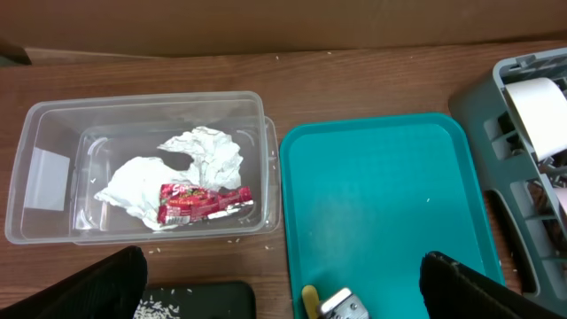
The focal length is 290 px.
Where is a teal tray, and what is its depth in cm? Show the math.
Pixel: (383, 198)
Edge pixels: (286, 227), (485, 210)
Size in pixels = sqrt((485 - 286)^2 + (227 - 210)^2) = 200 px
Physical size: about 30.6 cm
Distance = focal length * physical size / size in pixels = 290 * 30.6 / 200 = 44.4 cm
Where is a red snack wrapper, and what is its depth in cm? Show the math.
Pixel: (191, 203)
Edge pixels: (160, 204), (249, 204)
Size in pixels = 249 - 160 = 89 px
Physical size: about 12.8 cm
Distance = focal length * physical size / size in pixels = 290 * 12.8 / 89 = 41.7 cm
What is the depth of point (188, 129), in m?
0.467
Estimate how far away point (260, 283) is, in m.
0.425
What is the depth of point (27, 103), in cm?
49.6
